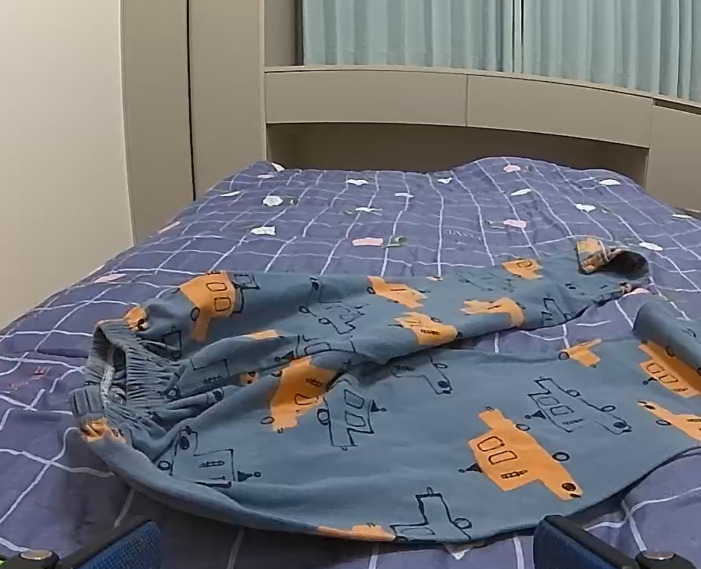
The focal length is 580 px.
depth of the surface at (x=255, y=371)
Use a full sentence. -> The surface at (x=255, y=371) lies at roughly 38.4 cm from the camera.
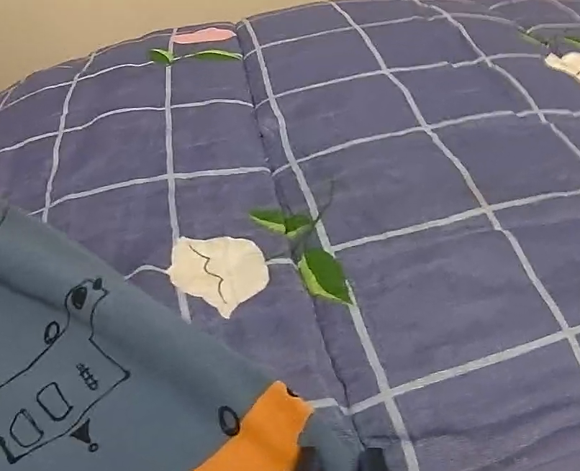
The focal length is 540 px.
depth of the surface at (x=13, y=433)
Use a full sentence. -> The surface at (x=13, y=433) lies at roughly 16.6 cm from the camera.
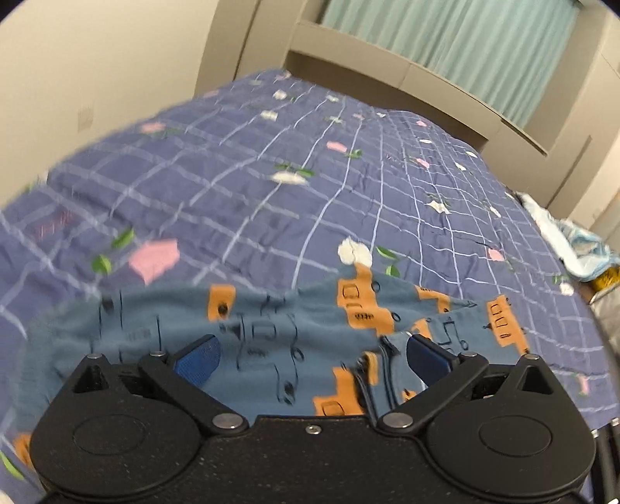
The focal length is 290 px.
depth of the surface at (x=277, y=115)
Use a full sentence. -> The surface at (x=277, y=115) lies at roughly 57.2 cm from the camera.
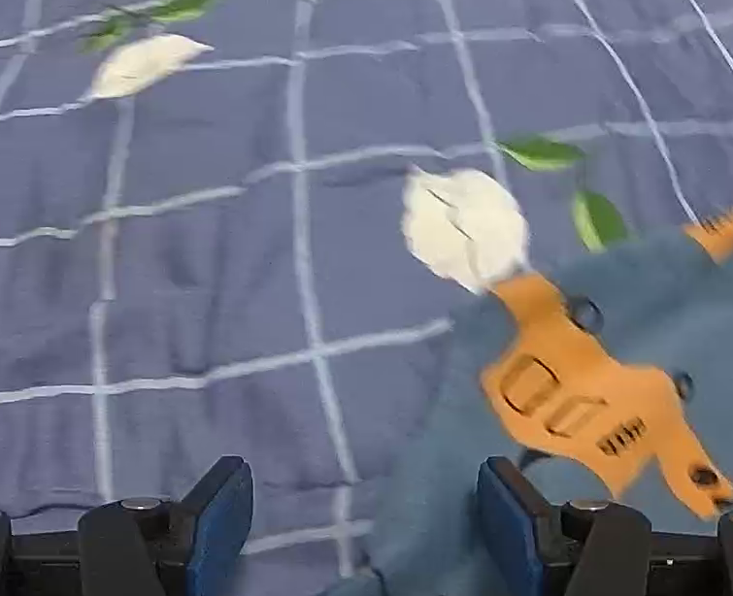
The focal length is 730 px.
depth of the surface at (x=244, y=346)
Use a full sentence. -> The surface at (x=244, y=346) lies at roughly 20.6 cm from the camera.
